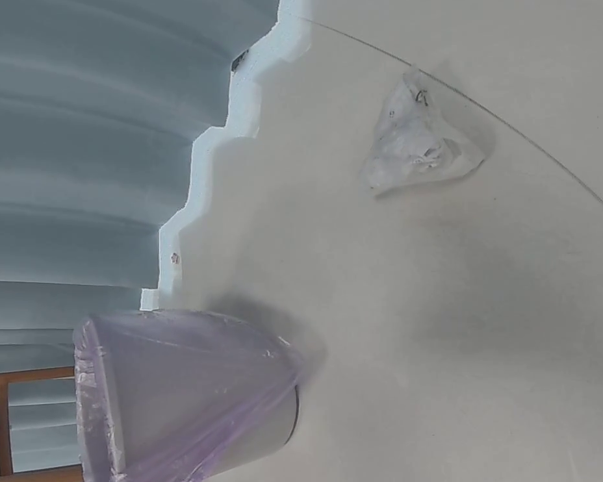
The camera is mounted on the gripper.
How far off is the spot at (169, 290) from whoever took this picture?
73.8 centimeters

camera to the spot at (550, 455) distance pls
17.6 centimeters

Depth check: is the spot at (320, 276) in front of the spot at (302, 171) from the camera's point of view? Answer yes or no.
Yes

